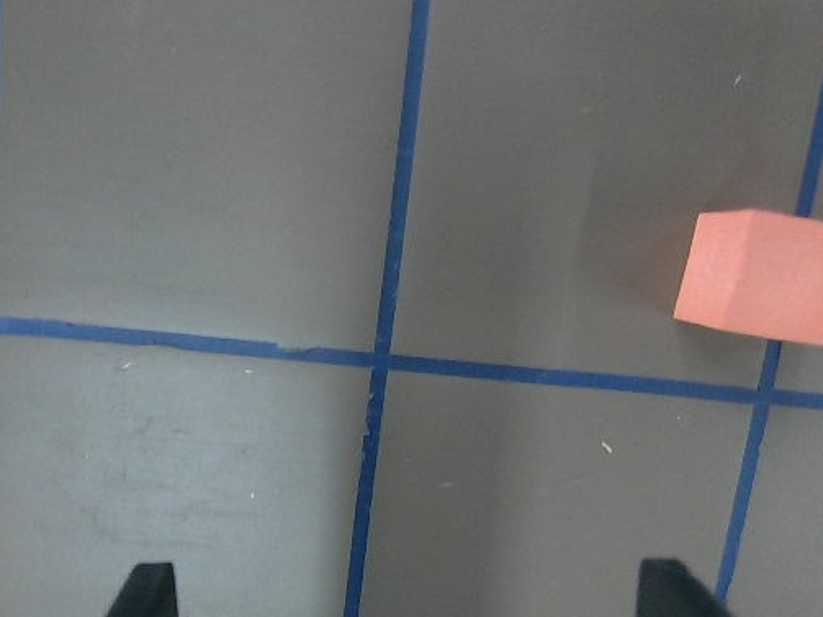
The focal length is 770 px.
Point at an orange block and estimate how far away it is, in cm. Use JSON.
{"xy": [764, 270], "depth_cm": 40.1}
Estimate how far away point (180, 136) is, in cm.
44.0
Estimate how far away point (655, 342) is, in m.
0.47
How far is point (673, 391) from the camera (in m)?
0.47
